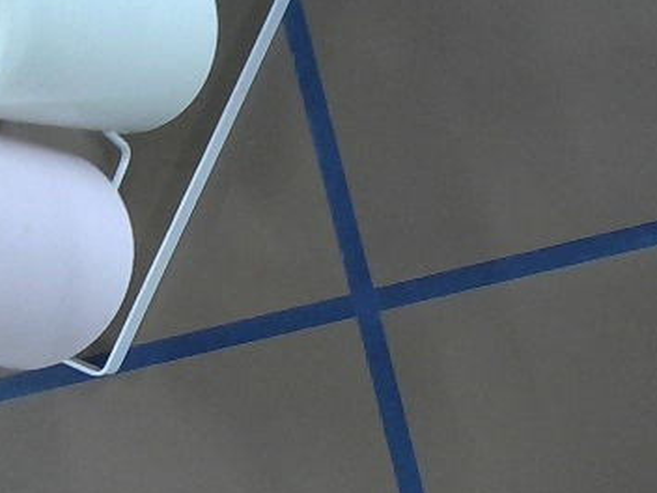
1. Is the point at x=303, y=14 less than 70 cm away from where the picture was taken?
yes
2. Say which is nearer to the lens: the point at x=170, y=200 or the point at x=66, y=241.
the point at x=66, y=241
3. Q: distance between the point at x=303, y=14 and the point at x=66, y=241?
17.5 cm
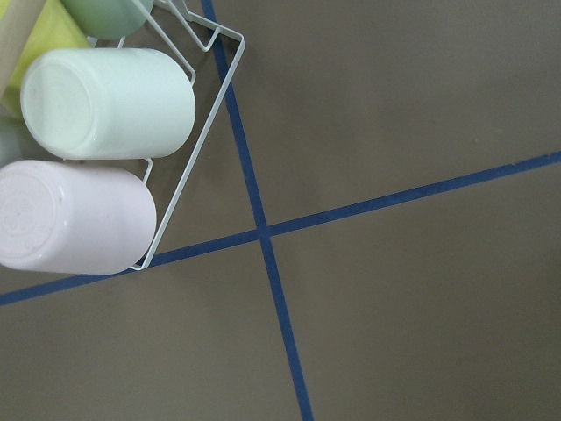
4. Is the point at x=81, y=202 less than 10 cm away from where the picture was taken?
no
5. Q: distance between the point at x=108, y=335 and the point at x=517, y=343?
36.7 cm
